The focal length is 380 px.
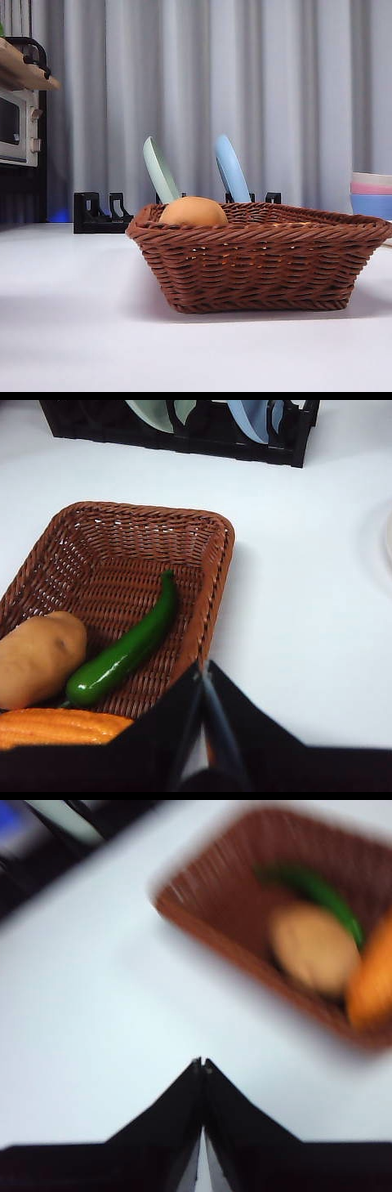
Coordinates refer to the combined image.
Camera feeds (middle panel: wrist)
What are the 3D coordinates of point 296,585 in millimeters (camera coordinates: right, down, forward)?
(109, -11, 412)

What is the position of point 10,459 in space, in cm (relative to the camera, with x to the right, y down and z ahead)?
(-29.2, -21.5, 61.3)

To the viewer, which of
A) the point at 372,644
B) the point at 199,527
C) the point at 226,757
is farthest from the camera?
the point at 199,527

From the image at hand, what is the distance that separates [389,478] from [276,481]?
0.146 m

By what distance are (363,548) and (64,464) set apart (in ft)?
1.463

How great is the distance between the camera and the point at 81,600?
0.411 meters

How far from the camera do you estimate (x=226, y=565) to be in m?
0.356

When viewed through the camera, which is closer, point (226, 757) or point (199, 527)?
point (226, 757)

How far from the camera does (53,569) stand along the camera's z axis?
39.7 cm

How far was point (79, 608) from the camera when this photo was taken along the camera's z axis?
0.404 meters

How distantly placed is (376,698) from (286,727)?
0.082 meters

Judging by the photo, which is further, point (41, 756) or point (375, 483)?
point (375, 483)

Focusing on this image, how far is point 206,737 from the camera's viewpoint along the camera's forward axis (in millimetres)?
116

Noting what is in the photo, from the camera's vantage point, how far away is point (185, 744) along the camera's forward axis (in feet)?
0.289

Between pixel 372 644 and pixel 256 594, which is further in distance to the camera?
pixel 256 594

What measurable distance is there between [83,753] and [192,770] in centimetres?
5.3

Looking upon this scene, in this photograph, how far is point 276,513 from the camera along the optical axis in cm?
48.4

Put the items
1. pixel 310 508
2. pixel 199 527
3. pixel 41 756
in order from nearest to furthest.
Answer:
1. pixel 41 756
2. pixel 199 527
3. pixel 310 508

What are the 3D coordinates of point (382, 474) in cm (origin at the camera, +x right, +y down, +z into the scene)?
(24.7, -16.1, 50.6)

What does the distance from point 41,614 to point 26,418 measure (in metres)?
0.480

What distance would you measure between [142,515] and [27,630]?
0.169 meters

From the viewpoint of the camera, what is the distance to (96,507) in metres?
0.416

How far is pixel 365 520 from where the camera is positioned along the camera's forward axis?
45.9cm
